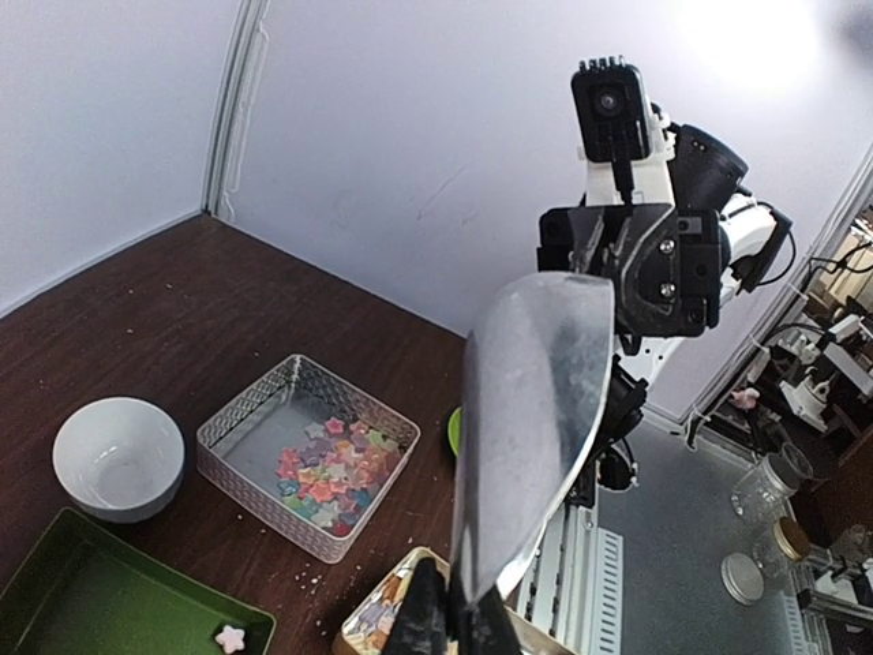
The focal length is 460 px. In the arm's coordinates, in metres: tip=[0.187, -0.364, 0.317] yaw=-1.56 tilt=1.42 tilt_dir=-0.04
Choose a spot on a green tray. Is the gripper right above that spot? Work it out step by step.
Green tray: pixel (86, 594)
Spot straight below the gripper: (453, 579)
Offset right in the image ≈ -0.201 m
Offset up in the image ≈ 0.045 m, ignoring height (the point only appears below the landing spot because of the viewpoint)
Image right, in the arm's axes = (cos(yaw), sin(yaw)) = (cos(-1.56), sin(-1.56)) = (0.011, -1.000)
Image up, in the arm's axes = (-sin(yaw), cos(yaw)) = (1.000, 0.011)
Move = offset right * image right + offset up * image up = -0.201 * (0.011, -1.000) + 0.045 * (1.000, 0.011) = (0.043, 0.201) m
Target = tip + move = (0.187, -0.364) + (0.043, 0.201) = (0.230, -0.163) m
Distance to move = sqrt(0.043^2 + 0.201^2) = 0.206 m
Lined up (within 0.02 m)? 0.206 >= 0.02, so no
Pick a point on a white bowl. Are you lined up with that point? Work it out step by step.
White bowl: pixel (119, 449)
Spot straight below the gripper: (453, 579)
Offset right in the image ≈ -0.225 m
Offset up in the image ≈ 0.176 m
Image right, in the arm's axes = (cos(yaw), sin(yaw)) = (cos(-1.56), sin(-1.56)) = (0.011, -1.000)
Image up, in the arm's axes = (-sin(yaw), cos(yaw)) = (1.000, 0.011)
Move = offset right * image right + offset up * image up = -0.225 * (0.011, -1.000) + 0.176 * (1.000, 0.011) = (0.174, 0.227) m
Target = tip + move = (0.187, -0.364) + (0.174, 0.227) = (0.361, -0.137) m
Distance to move = sqrt(0.174^2 + 0.227^2) = 0.286 m
Lined up (within 0.02 m)? 0.286 >= 0.02, so no
